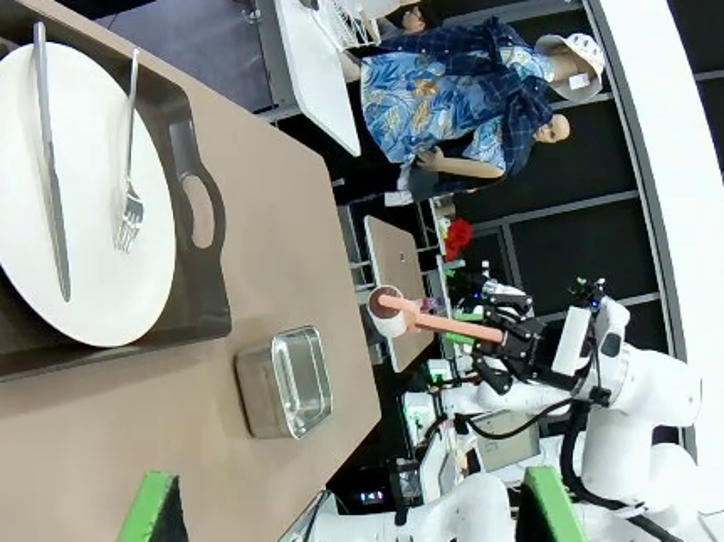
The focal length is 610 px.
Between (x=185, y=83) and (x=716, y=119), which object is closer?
(x=185, y=83)

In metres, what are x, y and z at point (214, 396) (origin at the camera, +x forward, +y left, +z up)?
(0.621, 0.156, -0.132)

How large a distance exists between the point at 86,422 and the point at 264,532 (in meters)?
0.31

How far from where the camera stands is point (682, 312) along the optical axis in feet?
13.90

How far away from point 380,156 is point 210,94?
1411mm

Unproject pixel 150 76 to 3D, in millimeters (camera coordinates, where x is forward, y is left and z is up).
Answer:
(578, 214, 202)

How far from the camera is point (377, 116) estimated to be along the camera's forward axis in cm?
202.1

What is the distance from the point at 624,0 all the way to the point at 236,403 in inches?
186.70

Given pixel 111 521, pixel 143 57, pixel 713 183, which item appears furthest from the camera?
pixel 713 183

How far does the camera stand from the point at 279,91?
1.33 m

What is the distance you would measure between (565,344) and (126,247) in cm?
47.1

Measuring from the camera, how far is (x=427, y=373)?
2644 millimetres

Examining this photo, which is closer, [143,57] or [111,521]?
[111,521]

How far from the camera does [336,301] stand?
1.17 m

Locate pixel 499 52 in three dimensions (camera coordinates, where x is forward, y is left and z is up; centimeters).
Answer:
(183.3, -43.8, 69.9)

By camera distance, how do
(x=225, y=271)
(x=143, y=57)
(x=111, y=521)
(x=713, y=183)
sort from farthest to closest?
(x=713, y=183) > (x=225, y=271) > (x=143, y=57) > (x=111, y=521)

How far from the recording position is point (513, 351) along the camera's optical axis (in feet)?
2.41

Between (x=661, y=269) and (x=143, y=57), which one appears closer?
(x=143, y=57)

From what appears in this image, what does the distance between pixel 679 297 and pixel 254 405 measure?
14.375 feet

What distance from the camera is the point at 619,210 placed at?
4.54 m

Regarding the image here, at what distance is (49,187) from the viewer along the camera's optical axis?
415 mm

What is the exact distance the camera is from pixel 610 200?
14.887 ft

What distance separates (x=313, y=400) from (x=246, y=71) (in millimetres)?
2782
